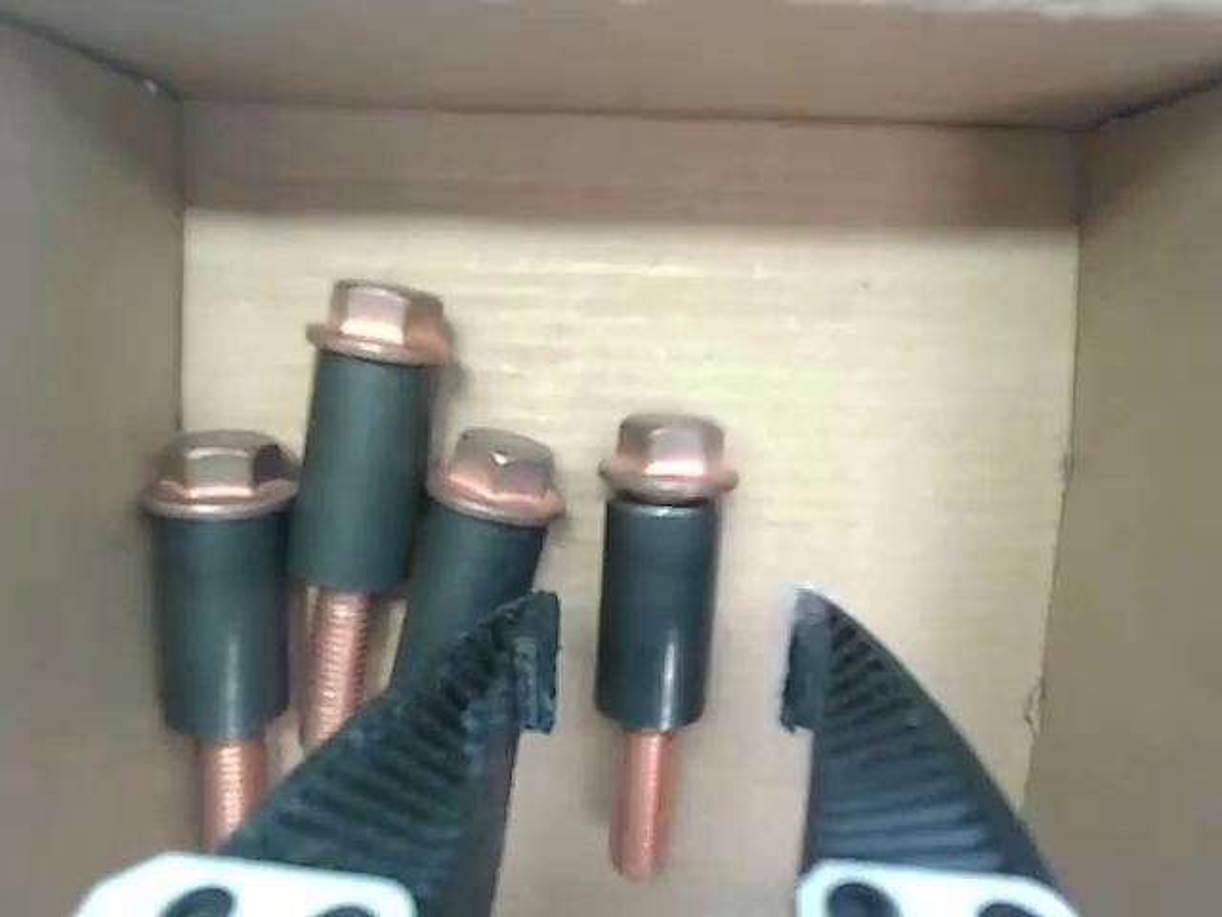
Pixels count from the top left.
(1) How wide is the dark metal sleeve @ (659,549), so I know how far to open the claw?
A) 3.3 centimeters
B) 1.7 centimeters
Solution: B) 1.7 centimeters
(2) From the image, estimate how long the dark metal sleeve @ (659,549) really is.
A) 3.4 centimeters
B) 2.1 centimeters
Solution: A) 3.4 centimeters
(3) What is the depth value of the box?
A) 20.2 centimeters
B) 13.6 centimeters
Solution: B) 13.6 centimeters
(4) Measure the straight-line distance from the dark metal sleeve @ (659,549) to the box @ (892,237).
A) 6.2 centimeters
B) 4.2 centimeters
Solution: A) 6.2 centimeters
